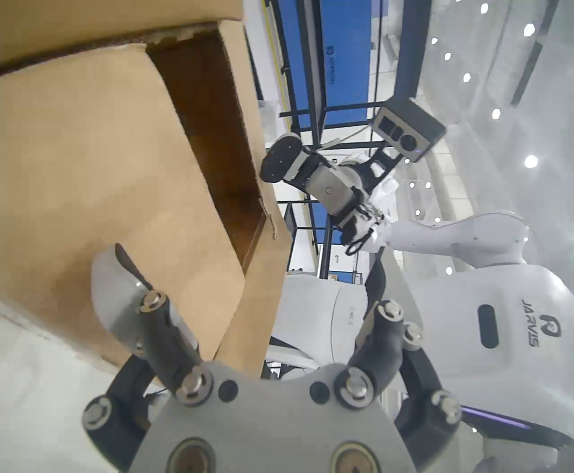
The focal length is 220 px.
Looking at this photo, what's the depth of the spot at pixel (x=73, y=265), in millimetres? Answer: Around 87 mm
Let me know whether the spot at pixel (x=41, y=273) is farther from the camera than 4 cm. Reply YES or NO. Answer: YES
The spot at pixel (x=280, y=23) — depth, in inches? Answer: Around 80.0 in
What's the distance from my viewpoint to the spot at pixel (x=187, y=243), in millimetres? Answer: Around 155 mm
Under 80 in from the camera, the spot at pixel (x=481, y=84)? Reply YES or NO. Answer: NO
